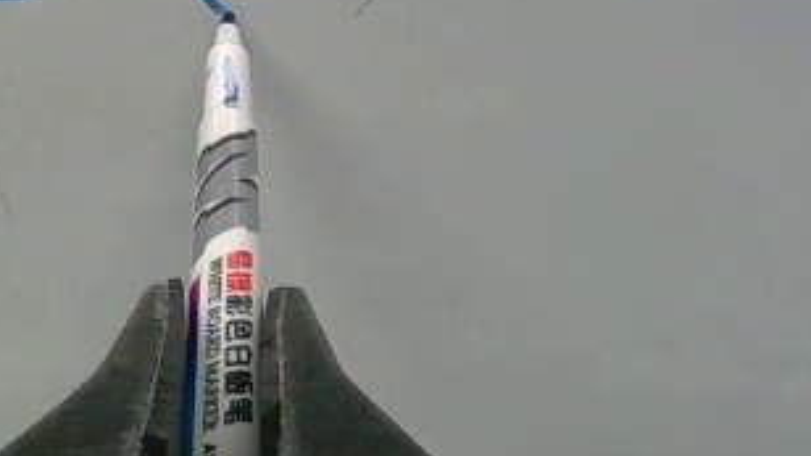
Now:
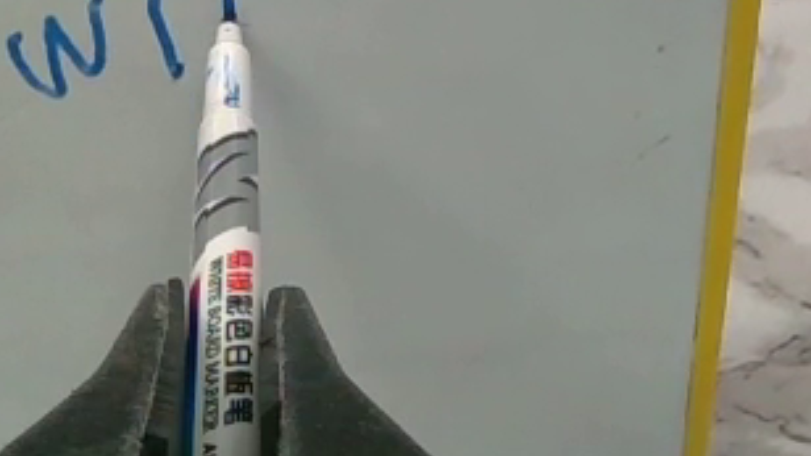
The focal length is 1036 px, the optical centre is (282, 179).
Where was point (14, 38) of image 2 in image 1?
out of view
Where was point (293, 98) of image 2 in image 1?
[482, 43]
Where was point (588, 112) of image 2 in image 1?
[794, 86]
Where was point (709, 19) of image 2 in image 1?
out of view
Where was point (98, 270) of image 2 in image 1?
hidden
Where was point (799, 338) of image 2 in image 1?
out of view
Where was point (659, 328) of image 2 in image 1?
out of view
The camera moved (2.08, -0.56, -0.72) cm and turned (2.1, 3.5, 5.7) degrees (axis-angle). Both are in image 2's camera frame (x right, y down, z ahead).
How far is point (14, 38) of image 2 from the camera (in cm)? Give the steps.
In image 1: out of view, so can't triangulate
Depth ≈ 19.7 cm
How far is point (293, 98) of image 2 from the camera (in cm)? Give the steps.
In image 1: (482, 43)
Lens distortion: small
Corrected for the turn = (482, 43) rotated by (-2.1, -3.5, -5.7) degrees = (404, 67)
Shift in x = 404 − 293 = 111 px
Pixels from centre = 404 − 282 = 122 px
Depth = (focal length × move right − pixels from centre × move ahead) / shift = (1036 × 2.08 − 122 × (-0.72)) / 111 = (2154.88 − (-87.84)) / 111 = 2242.72 / 111 = 20.2 cm
